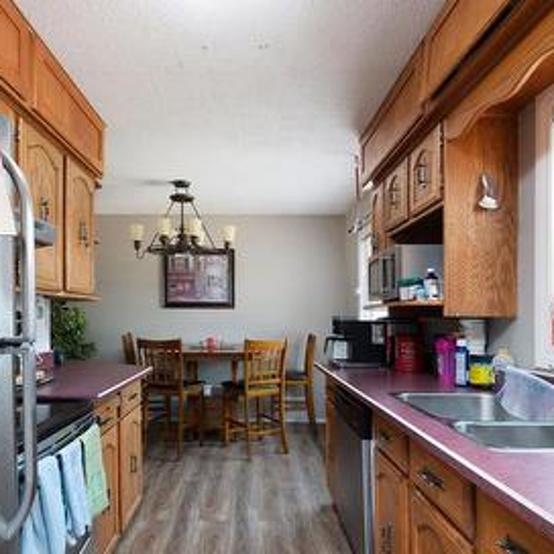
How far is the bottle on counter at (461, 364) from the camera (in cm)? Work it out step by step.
Endpoints: (461, 337), (460, 386)
Physical size ≈ 22.7 cm
Size in the image = √((461 - 460)² + (386 - 337)²) = 49 px
Focal length ≈ 450 px
Depth = focal length · physical size / size in the image = 450 · 22.7 / 49 = 208.5 cm
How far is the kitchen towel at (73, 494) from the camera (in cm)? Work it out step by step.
Endpoints: (70, 442), (82, 535)
Physical size ≈ 31.7 cm
Size in the image = √((82 - 70)² + (535 - 442)²) = 94 px
Depth = focal length · physical size / size in the image = 450 · 31.7 / 94 = 151.8 cm
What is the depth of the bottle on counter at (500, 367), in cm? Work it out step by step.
Endpoints: (511, 354), (492, 386)
Physical size ≈ 16.4 cm
Size in the image = √((511 - 492)² + (386 - 354)²) = 37 px
Depth = focal length · physical size / size in the image = 450 · 16.4 / 37 = 199.5 cm
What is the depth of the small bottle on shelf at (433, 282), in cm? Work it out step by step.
Endpoints: (432, 267), (432, 301)
Physical size ≈ 16.2 cm
Size in the image = 301 - 267 = 34 px
Depth = focal length · physical size / size in the image = 450 · 16.2 / 34 = 214.4 cm
